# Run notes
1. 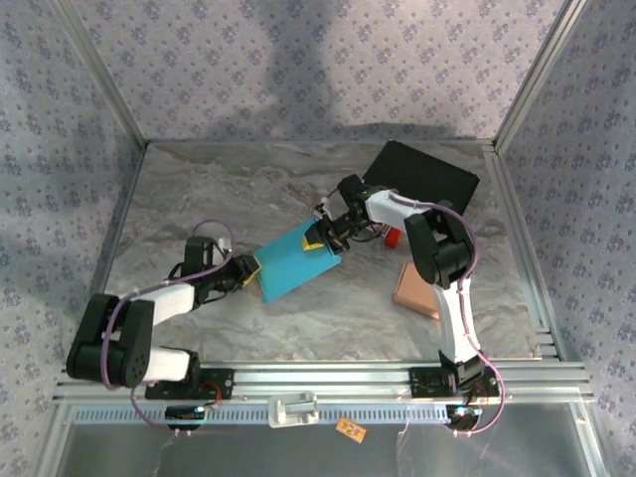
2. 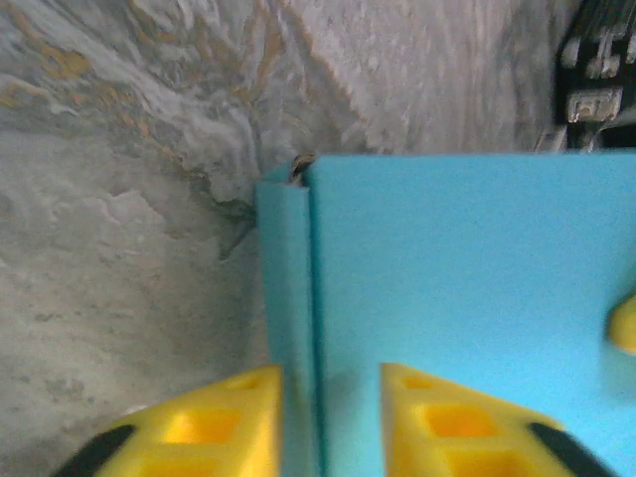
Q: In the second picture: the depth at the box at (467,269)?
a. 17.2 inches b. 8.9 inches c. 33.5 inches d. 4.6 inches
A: d
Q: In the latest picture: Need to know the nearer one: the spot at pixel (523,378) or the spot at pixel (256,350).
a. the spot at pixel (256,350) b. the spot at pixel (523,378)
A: a
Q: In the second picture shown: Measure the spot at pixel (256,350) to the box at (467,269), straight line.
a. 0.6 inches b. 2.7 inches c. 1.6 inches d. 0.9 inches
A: b
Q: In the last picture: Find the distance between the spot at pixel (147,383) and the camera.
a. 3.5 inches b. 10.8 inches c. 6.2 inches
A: a
